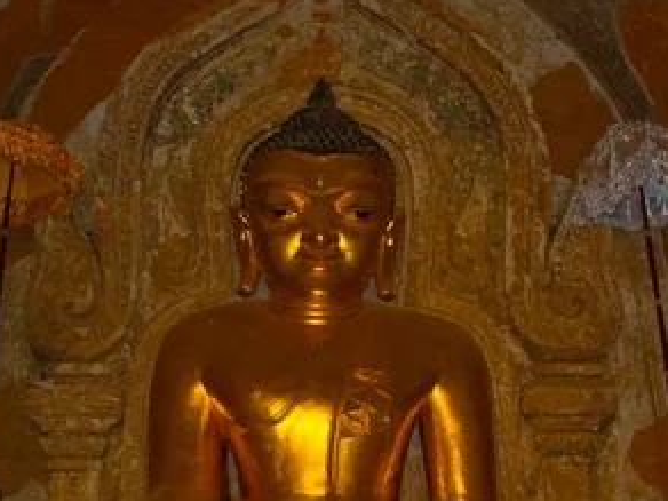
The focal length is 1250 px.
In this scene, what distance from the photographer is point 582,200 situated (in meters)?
5.09

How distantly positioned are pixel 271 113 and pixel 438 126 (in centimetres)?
81

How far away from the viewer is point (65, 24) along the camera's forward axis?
19.5 feet

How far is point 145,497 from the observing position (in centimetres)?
475

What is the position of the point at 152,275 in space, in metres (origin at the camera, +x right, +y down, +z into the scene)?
(-0.83, 0.12, 5.72)

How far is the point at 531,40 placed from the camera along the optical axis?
611 cm

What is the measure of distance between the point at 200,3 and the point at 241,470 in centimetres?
242

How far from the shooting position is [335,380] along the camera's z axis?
4950 millimetres

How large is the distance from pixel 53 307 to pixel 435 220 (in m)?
1.77

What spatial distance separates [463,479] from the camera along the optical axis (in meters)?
4.75

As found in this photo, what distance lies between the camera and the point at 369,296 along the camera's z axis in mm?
5782

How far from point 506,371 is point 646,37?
159 cm

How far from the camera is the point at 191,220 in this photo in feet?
19.0

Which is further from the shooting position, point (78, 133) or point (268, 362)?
point (78, 133)

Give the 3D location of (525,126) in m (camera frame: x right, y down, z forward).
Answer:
(0.90, -0.58, 5.91)

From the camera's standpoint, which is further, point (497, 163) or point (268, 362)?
point (497, 163)

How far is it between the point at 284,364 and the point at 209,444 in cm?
44

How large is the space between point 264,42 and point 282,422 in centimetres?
213

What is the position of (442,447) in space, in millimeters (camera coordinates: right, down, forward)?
(426, 772, 4873)

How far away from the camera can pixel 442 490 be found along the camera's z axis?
4756mm
